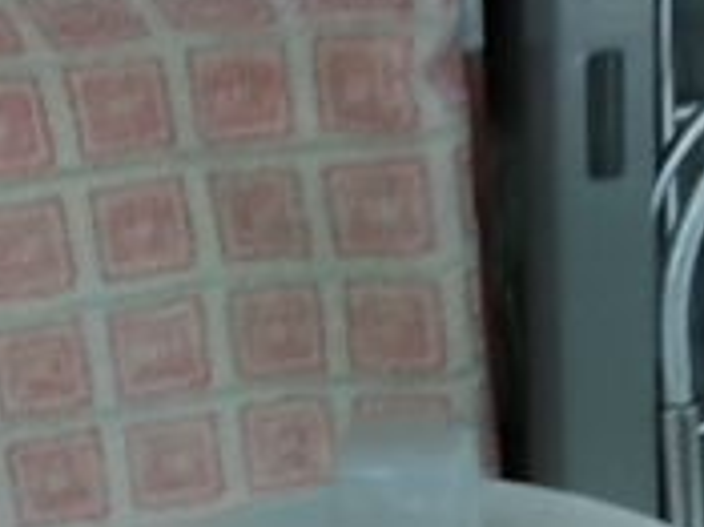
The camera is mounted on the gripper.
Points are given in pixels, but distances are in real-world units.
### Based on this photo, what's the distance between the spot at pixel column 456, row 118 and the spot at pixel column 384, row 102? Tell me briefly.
About 1.4 centimeters.

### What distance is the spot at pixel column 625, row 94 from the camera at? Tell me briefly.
20.2 centimeters or so.

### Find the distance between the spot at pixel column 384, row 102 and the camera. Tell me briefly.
Around 20.7 centimeters.

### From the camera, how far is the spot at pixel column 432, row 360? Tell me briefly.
It's 22.2 centimeters away.

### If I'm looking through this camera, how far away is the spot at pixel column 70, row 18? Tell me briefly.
Roughly 20.0 centimeters from the viewpoint.

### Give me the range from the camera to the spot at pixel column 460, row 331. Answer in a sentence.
The camera is 22.0 centimeters from the spot at pixel column 460, row 331.

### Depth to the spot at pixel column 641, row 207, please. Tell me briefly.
It's about 20.6 centimeters away.

